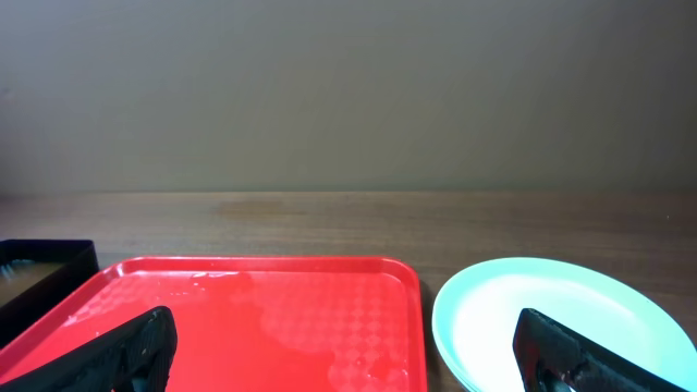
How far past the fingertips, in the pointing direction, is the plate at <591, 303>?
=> 192 mm ahead.
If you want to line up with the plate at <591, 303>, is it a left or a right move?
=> Easy: right.
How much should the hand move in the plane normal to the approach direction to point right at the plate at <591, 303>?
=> Shift 235 mm right and 163 mm down.
